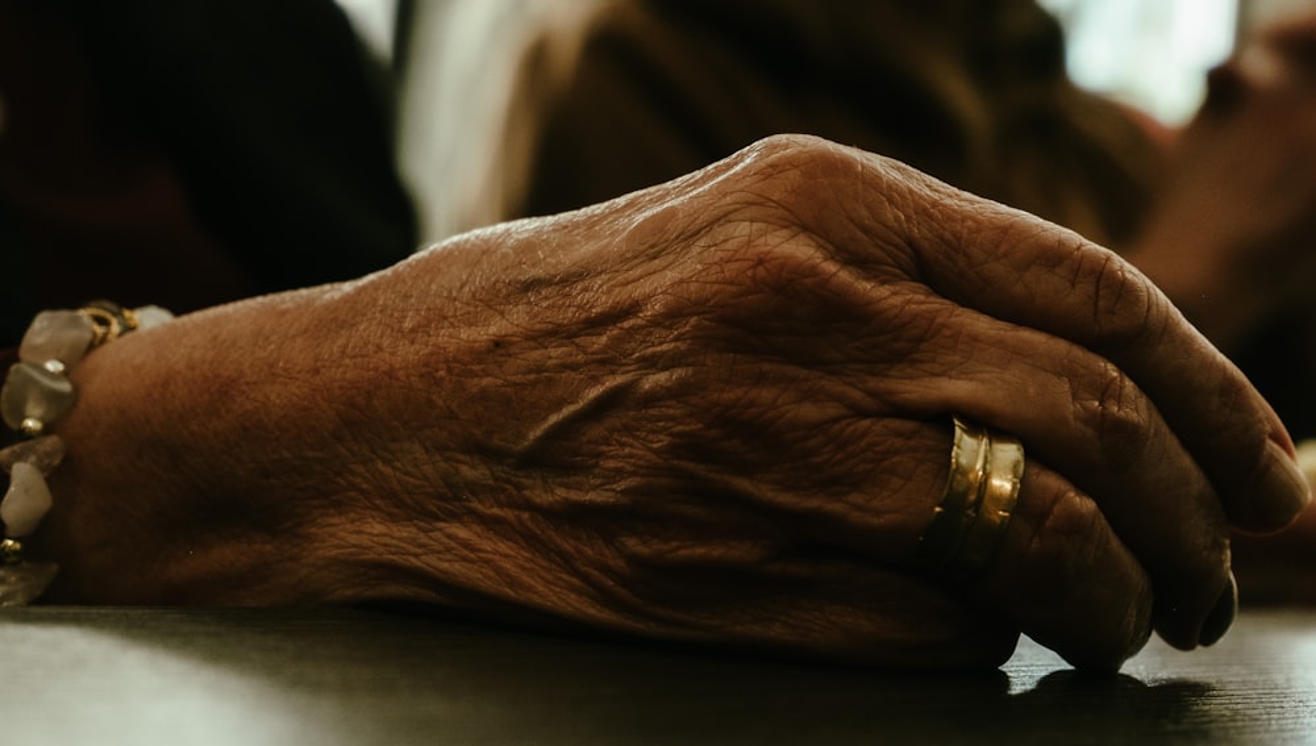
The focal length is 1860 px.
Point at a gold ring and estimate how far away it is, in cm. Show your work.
Location: (973, 501)
Edge pixels: (949, 574), (996, 433)
Apparent size = sqrt((996 - 949)**2 + (574 - 433)**2) = 149 px
Actual size ~ 2.0 cm
Depth = focal length * actual size / apparent size = 1860 * 2.0 / 149 = 25.0 cm
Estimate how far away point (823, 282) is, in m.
0.254
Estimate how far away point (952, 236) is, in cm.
26.0
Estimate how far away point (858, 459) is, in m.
0.256
